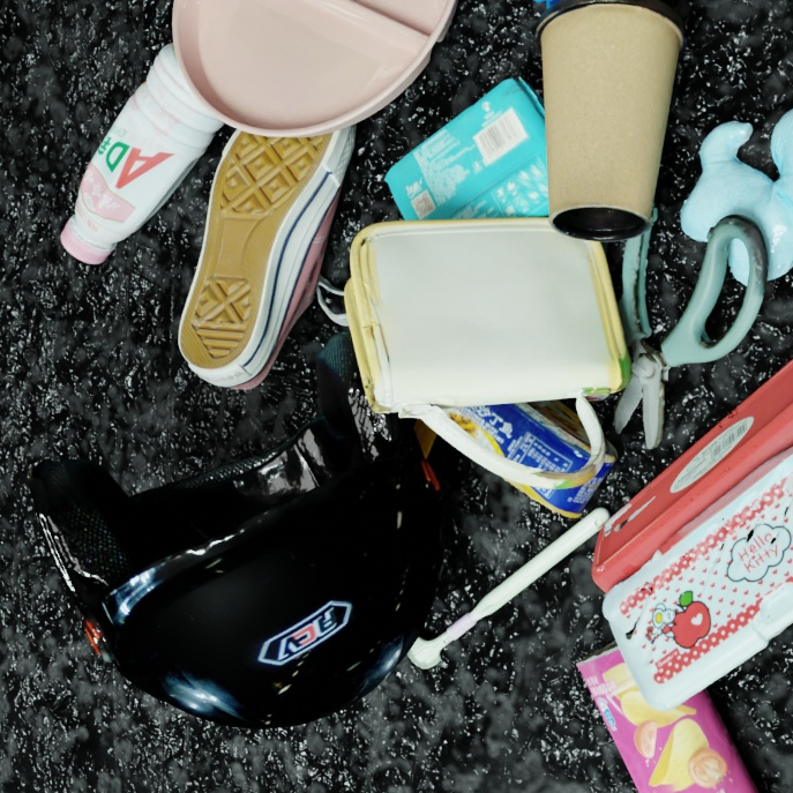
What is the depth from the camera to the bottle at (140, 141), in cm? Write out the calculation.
Edges: (189, 80), (73, 257)
Real span across the line of sight ≈ 16.8 cm
Span in pixels = √((189 − 73)² + (257 − 80)²) = 212 px
Focal length ≈ 1060 px
Depth = focal length × real span / span in pixels = 1060 × 16.8 / 212 = 84.0 cm
